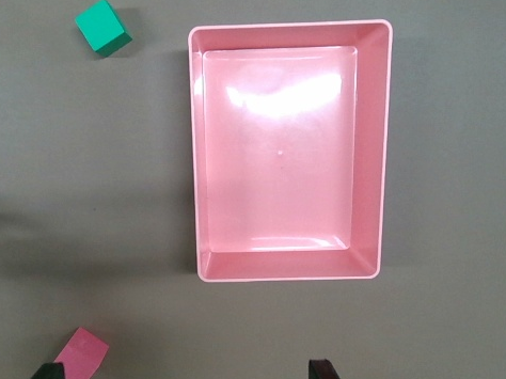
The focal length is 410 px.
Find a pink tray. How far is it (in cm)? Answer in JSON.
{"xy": [372, 151], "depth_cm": 54.3}
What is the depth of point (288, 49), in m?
0.574
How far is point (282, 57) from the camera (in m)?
0.577
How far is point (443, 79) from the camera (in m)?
0.578
